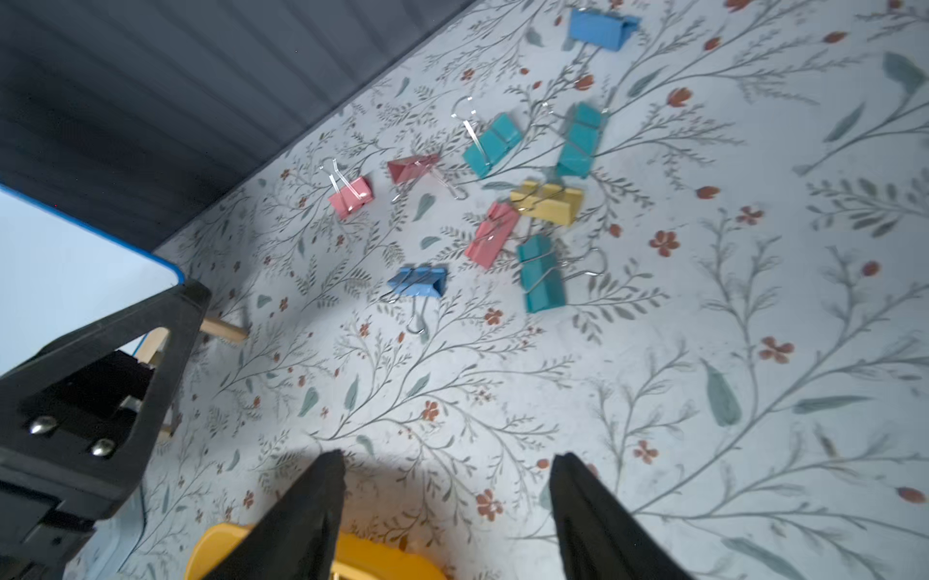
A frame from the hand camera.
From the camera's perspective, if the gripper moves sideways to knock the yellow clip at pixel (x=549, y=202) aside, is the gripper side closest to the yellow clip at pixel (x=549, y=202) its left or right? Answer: right
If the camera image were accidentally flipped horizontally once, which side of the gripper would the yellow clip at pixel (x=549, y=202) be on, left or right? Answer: left
